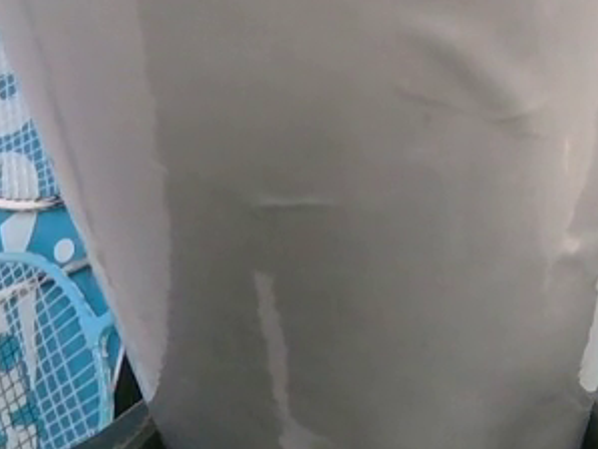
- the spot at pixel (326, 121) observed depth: 7.2 cm
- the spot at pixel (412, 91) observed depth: 7.0 cm
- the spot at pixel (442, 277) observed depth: 8.1 cm
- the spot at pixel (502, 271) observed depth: 8.3 cm
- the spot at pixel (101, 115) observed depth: 7.8 cm
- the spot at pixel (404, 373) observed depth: 8.8 cm
